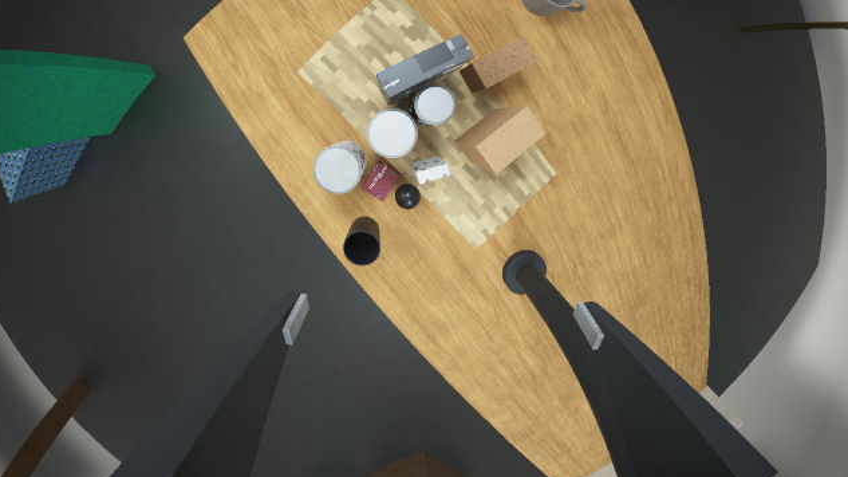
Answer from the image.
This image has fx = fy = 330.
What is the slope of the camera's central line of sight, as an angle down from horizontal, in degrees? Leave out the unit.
69

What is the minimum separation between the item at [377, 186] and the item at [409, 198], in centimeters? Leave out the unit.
0.9

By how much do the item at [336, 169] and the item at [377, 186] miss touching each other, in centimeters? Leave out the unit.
1.2

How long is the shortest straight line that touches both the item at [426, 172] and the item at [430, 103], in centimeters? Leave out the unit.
5.6

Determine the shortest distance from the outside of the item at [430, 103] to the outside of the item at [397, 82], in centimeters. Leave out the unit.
0.6

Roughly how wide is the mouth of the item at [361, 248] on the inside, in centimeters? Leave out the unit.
5.4

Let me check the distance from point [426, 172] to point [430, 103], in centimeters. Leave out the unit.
9.9

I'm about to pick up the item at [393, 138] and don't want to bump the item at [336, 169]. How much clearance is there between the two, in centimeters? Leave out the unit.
2.1

